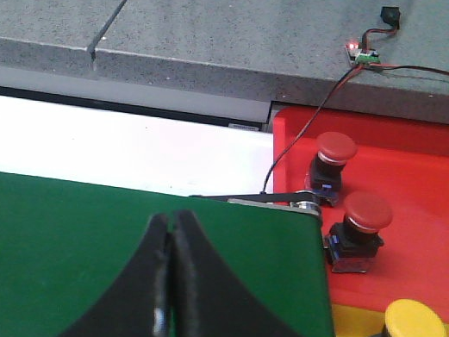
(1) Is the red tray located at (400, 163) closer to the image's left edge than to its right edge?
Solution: no
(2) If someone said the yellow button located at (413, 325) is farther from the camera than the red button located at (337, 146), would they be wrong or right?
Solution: wrong
